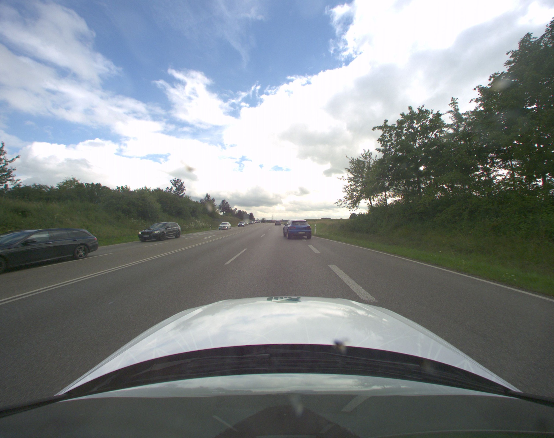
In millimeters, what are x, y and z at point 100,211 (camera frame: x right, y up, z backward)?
(-20341, 656, -23326)

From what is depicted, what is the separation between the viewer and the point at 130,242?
60.7 ft

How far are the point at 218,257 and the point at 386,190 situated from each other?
15933 mm

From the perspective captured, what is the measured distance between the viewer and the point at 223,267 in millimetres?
6711

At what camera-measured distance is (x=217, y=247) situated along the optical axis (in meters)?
12.1

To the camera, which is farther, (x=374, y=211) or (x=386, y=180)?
(x=374, y=211)

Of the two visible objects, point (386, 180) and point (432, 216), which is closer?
point (432, 216)

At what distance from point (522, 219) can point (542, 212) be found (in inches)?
24.1

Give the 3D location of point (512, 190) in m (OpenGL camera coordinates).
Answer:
(11.19, 1.29, -10.01)

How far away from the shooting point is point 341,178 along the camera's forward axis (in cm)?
2265

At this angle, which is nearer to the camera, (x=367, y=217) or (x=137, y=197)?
(x=367, y=217)

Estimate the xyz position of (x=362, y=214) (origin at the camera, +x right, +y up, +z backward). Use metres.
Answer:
(8.33, 0.33, -21.20)

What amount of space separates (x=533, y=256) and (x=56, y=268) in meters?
17.2

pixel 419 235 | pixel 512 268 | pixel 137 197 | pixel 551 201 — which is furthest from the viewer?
pixel 137 197

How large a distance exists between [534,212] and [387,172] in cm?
883

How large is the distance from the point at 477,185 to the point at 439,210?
105 inches

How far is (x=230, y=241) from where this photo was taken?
15.7 m

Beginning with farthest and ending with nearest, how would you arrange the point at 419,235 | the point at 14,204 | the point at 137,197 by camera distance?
the point at 137,197, the point at 14,204, the point at 419,235

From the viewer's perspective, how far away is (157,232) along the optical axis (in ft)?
60.5

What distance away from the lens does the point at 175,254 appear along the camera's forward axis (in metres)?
10.1

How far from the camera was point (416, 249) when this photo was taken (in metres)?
10.5

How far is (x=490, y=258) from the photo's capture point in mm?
8199

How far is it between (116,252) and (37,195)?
61.4 ft
